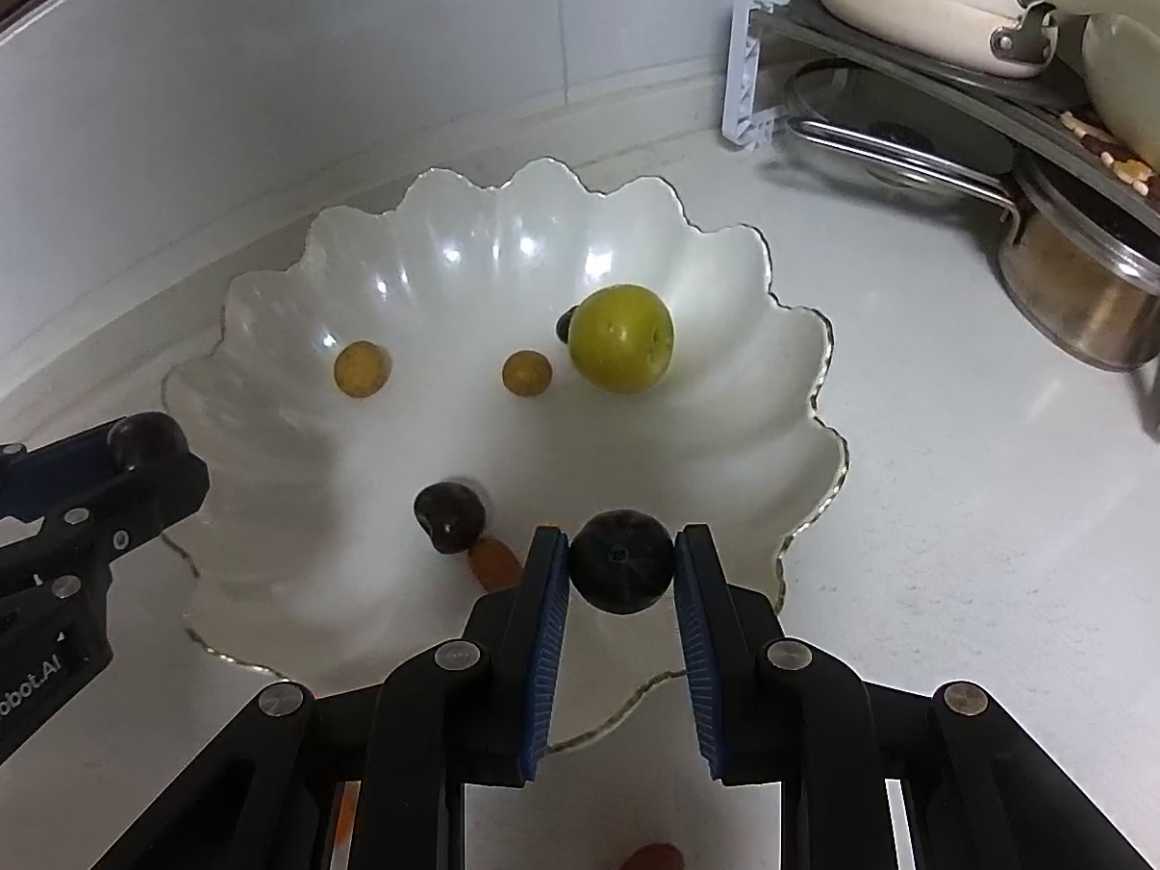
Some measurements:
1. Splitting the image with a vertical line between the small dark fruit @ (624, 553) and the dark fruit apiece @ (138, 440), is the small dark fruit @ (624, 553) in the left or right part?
right
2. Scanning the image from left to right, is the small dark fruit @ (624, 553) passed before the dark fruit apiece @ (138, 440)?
no
